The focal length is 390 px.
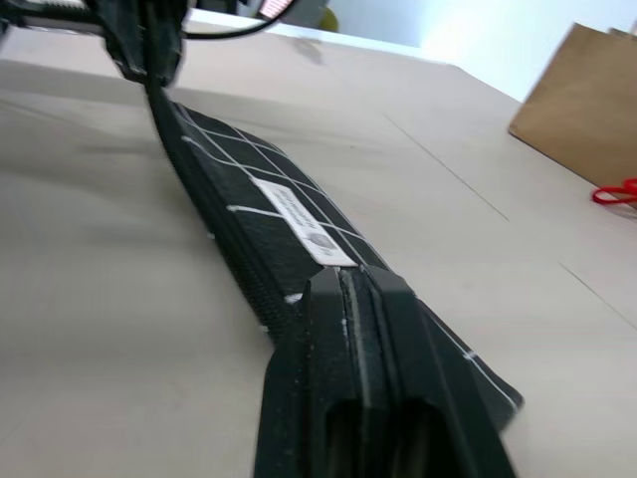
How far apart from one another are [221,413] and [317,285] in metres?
0.095

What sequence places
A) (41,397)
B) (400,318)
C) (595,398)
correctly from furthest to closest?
(595,398)
(41,397)
(400,318)

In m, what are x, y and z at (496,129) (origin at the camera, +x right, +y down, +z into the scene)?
(0.259, -0.153, 0.554)

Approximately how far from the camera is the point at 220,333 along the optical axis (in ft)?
0.562

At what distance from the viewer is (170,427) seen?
0.139 metres

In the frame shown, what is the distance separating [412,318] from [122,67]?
175mm

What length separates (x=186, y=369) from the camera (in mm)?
157

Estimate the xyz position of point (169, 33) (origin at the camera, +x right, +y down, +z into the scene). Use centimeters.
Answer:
(-6.6, -9.2, 17.6)

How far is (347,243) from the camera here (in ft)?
0.604

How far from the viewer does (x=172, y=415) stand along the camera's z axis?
0.142m

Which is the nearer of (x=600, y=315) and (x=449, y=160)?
(x=600, y=315)

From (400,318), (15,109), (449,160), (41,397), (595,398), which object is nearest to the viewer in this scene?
(400,318)

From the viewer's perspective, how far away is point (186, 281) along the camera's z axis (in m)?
0.187

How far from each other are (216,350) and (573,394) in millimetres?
179

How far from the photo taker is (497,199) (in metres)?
0.363

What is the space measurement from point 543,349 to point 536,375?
25 millimetres

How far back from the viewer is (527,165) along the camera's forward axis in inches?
18.22

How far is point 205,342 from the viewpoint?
167mm

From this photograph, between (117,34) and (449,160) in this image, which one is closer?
(117,34)

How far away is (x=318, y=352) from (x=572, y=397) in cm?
19.5

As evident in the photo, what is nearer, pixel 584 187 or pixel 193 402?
pixel 193 402

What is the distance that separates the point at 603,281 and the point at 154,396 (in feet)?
1.031

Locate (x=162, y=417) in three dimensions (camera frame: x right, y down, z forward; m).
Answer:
(-0.055, 0.066, 0.140)
